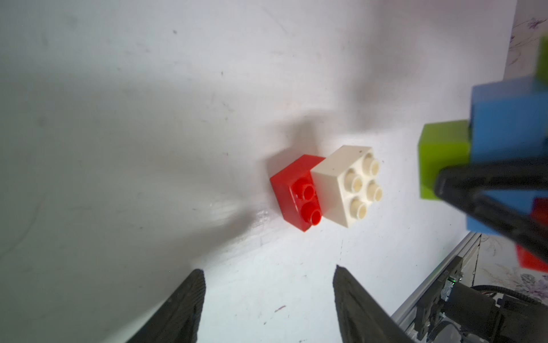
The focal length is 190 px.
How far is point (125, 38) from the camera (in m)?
0.071
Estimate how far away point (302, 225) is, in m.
0.109
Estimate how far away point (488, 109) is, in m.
0.080
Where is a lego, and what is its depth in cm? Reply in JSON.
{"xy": [292, 182], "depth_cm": 10.1}
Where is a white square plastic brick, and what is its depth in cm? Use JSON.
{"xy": [347, 187], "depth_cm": 9.5}
